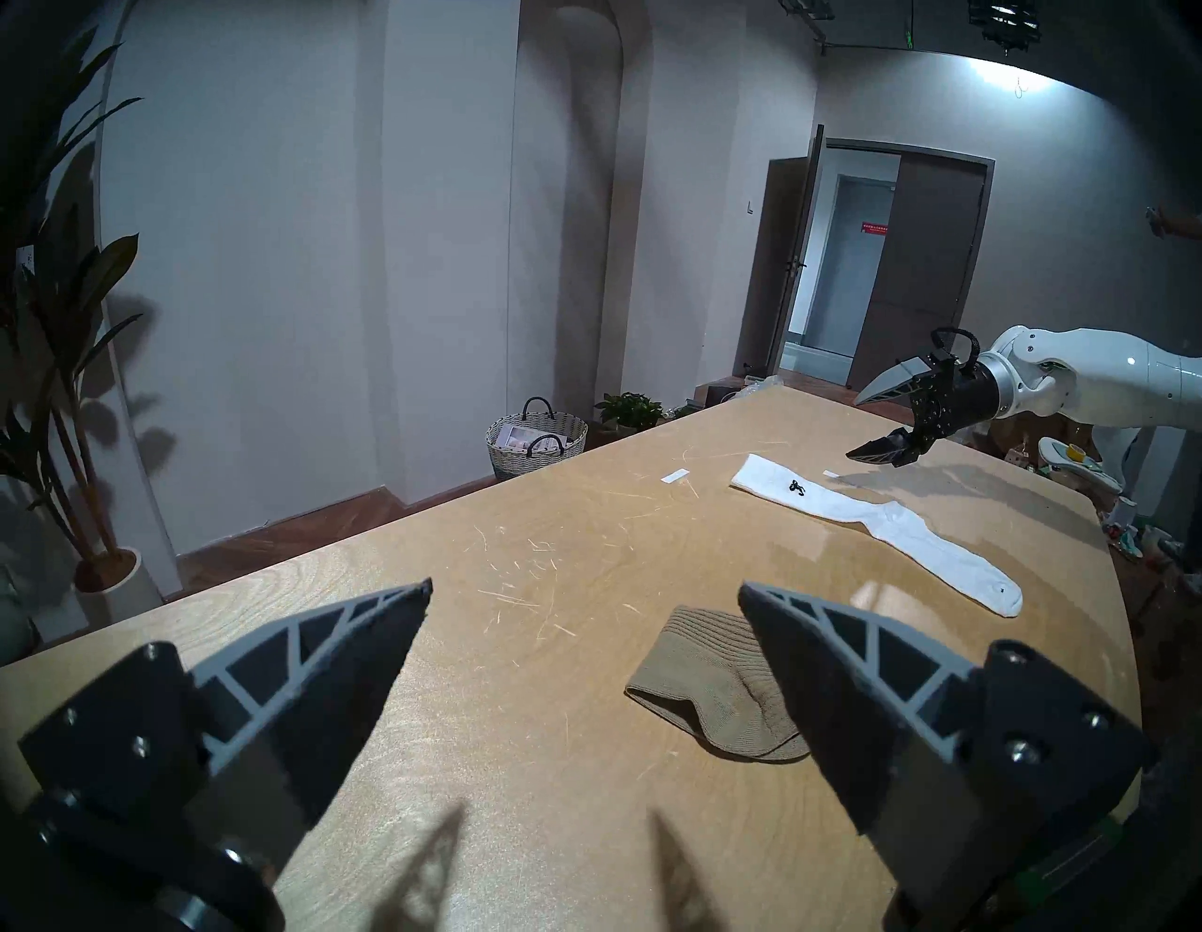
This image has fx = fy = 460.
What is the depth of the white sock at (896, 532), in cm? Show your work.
Real span ≈ 29.8 cm
Endpoints: (746, 460), (1021, 593)
Span in the image = sqrt((1021 - 746)^2 + (593 - 460)^2) = 305 px
Distance = focal length * real span / span in the image = 460 * 29.8 / 305 = 44.9 cm
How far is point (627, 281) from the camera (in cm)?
234.9
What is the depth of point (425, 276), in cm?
150.8
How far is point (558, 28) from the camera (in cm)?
166.0
